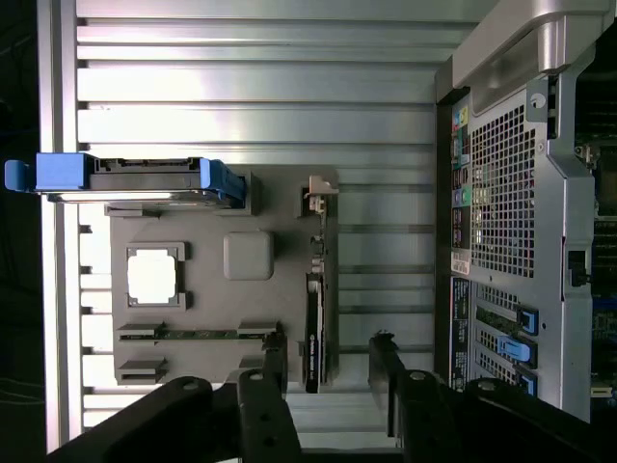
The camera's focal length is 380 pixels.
In this photo, of the gpu at (315, 319) and the spot at pixel (313, 142), the more distant one is the spot at pixel (313, 142).
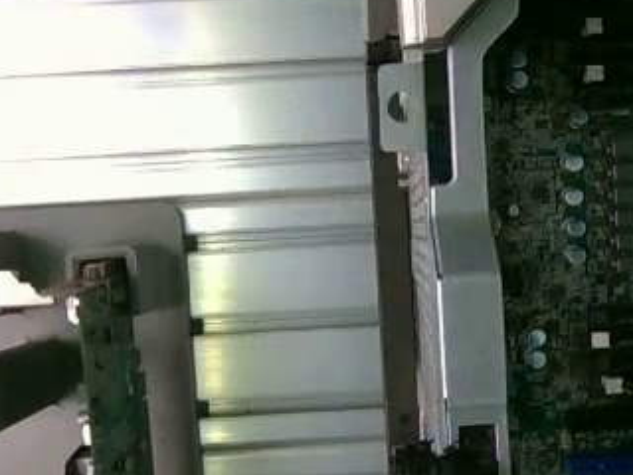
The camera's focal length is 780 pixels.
In this photo, of the spot at pixel (90, 327) and the spot at pixel (248, 307), the more distant one is the spot at pixel (248, 307).
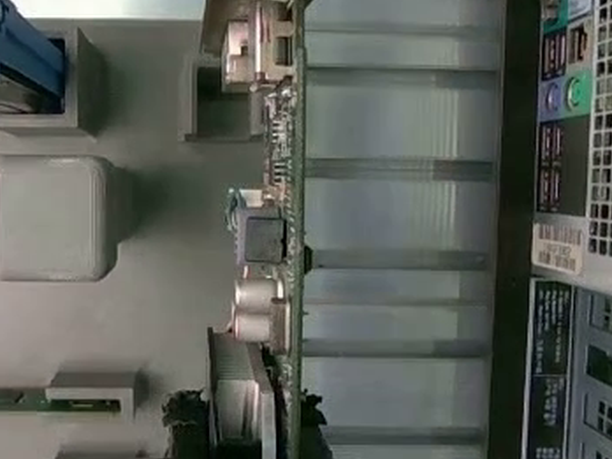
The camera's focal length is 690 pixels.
In this photo, of the spot at pixel (479, 57) and the spot at pixel (280, 53), the more distant one is the spot at pixel (479, 57).
